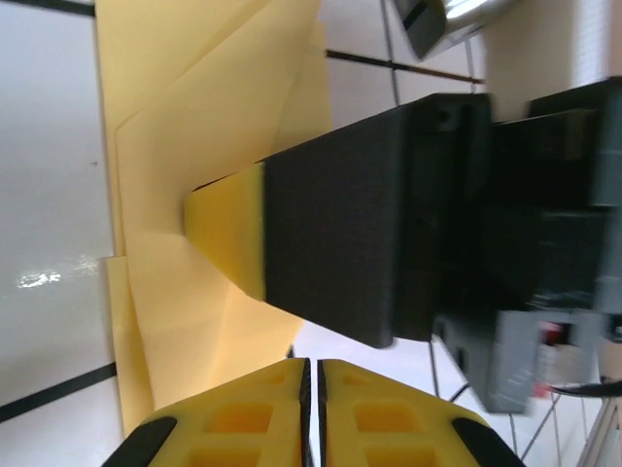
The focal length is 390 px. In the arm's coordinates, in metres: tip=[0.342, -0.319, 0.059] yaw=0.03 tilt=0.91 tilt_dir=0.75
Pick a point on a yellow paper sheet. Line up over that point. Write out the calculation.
Yellow paper sheet: at (212, 124)
Going straight down, the gripper lands at: (213, 346)
Gap right in the picture ≈ -0.004 m
Gap up in the picture ≈ 0.075 m
Picture right, in the arm's axes = (cos(yaw), sin(yaw)) = (cos(0.03), sin(0.03)) = (1.000, 0.030)
Picture up, in the arm's axes = (-sin(yaw), cos(yaw)) = (-0.030, 1.000)
Move = gap right × picture right + gap up × picture up = -0.004 × (1.000, 0.030) + 0.075 × (-0.030, 1.000) = (-0.006, 0.075) m
Goal = tip + move = (0.342, -0.319) + (-0.006, 0.075) = (0.336, -0.244) m
Length of the move = √((-0.006)² + 0.075²) = 0.075 m
Already lined up (within 0.02 m)? 0.075 ≥ 0.02, so no
